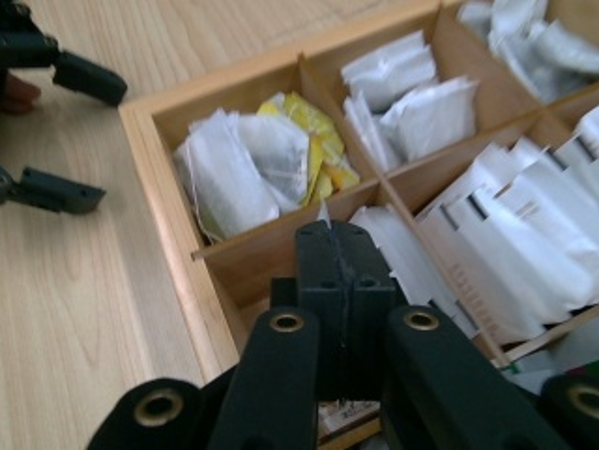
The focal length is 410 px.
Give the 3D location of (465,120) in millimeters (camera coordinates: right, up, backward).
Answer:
(73, 46, -180)

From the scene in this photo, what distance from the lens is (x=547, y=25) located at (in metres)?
0.187

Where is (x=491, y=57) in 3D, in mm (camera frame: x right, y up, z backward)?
(80, 70, -170)

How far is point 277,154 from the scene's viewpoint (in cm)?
16.2

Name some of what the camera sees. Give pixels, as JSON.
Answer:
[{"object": "white paper tea sachet", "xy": [324, 214]}]

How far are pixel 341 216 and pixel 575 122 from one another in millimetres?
104

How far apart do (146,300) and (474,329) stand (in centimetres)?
15.6

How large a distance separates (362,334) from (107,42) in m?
0.311

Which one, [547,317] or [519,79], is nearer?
[547,317]

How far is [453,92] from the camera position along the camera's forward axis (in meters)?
0.174

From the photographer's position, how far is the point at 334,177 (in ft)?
0.527

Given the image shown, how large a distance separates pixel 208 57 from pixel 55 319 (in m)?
0.193

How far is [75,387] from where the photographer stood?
0.189 metres

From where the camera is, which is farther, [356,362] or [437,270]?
[437,270]

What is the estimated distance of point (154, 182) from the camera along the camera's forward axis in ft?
0.492

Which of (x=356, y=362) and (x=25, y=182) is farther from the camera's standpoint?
(x=25, y=182)

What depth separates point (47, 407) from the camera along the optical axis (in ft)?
0.609

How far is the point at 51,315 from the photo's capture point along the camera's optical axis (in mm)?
206
